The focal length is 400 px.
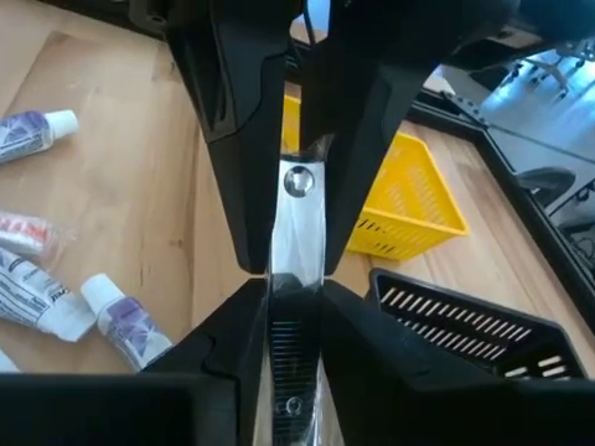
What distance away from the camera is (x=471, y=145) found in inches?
22.87

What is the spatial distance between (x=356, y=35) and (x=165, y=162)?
0.732ft

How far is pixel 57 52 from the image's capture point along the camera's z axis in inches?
12.95

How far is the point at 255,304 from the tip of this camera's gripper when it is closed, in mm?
24

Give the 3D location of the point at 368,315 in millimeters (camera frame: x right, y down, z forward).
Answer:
(14, 19, 83)

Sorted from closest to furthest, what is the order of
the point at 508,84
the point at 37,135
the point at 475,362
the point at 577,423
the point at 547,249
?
the point at 577,423 → the point at 37,135 → the point at 475,362 → the point at 547,249 → the point at 508,84

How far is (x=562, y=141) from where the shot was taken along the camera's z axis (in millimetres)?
3543

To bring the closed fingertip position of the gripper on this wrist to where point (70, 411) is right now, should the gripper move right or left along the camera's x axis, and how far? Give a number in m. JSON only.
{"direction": "left", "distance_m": 0.020}

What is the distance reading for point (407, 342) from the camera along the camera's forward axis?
0.071 metres

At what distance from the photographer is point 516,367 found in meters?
0.302

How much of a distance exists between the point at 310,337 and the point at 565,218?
3066 millimetres

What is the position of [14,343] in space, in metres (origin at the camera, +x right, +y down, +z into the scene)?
(-0.136, 0.058, 0.180)

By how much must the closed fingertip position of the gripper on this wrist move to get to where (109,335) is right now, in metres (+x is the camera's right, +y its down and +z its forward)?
(-0.093, 0.036, 0.081)

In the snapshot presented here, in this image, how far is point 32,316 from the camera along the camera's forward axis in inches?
6.94

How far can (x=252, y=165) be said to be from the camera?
0.098m

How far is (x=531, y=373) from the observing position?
0.964 feet

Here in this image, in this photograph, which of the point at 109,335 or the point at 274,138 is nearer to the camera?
the point at 274,138

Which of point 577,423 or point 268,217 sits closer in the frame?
point 577,423

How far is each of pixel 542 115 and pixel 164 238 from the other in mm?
4316

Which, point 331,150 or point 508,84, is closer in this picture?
point 331,150

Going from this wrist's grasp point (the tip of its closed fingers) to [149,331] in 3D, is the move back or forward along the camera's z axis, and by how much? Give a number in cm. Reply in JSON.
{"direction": "forward", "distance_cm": 8.3}

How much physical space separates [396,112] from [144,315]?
6.07 inches

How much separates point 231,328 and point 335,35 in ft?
0.298

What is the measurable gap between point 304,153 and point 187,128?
0.835ft

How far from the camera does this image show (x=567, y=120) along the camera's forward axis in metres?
4.010

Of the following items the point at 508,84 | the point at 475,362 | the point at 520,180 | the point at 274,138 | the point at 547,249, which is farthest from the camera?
the point at 508,84

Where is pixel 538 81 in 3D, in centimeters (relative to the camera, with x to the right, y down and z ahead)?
(251.4, -148.9, 444.8)
